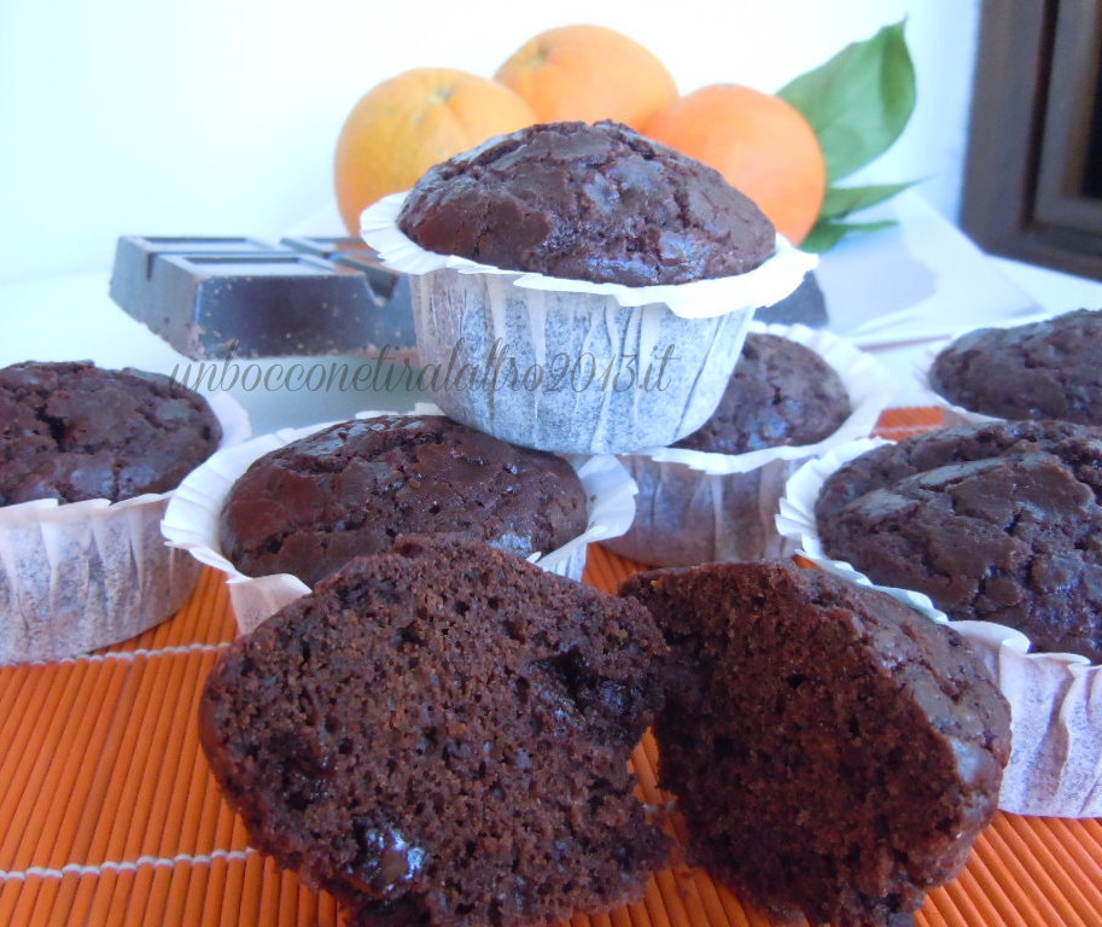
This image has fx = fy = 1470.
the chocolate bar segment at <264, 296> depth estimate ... 35 centimeters
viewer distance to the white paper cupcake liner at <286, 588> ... 28 centimeters
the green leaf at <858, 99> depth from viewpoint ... 47 centimeters
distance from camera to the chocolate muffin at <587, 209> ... 29 centimeters
